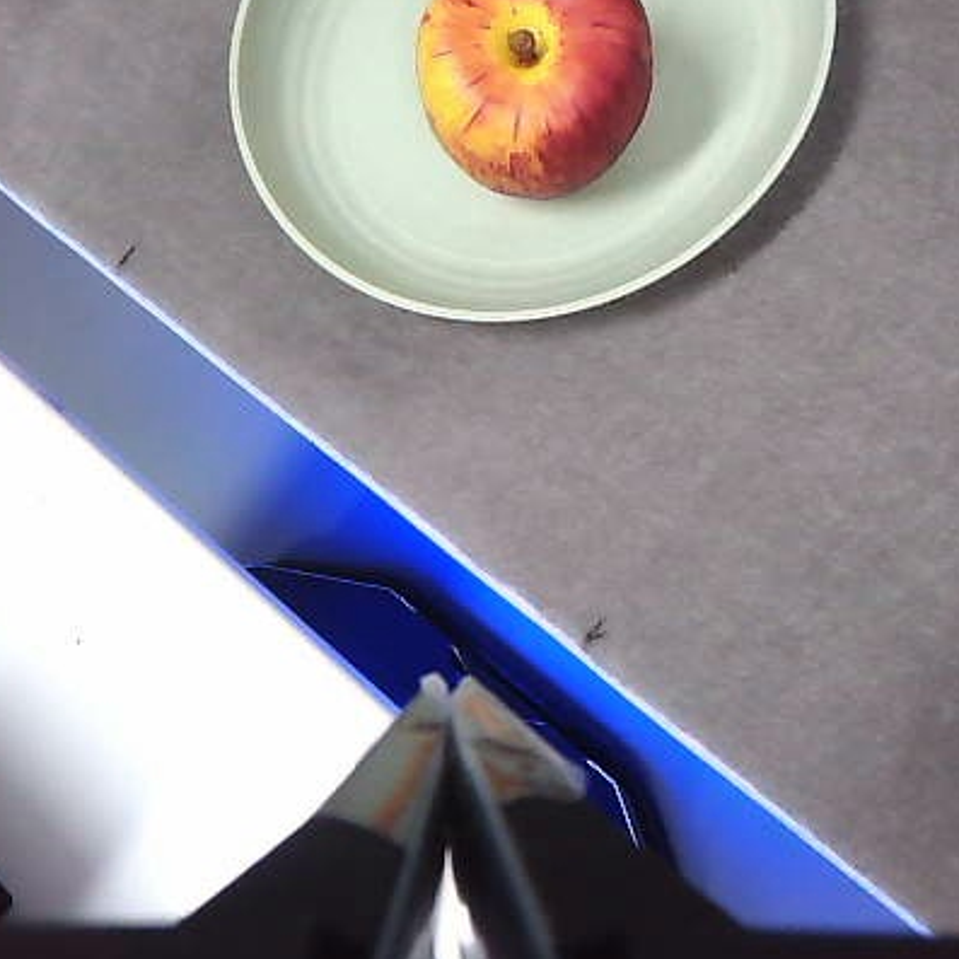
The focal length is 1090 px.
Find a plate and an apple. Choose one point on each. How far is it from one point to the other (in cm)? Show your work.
Plate: at (361, 158), depth ≈ 39.4 cm
Apple: at (535, 61), depth ≈ 31.8 cm
Difference in the image plane ≈ 5.7 cm
Depth difference = 39.4 - 31.8 = 7.6 cm
Straight-line distance = √(difference in the image plane² + depth difference²) = √(5.7² + 7.6²) = 9.5 cm
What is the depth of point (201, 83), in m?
0.41
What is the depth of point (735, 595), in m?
0.34
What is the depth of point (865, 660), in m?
0.32
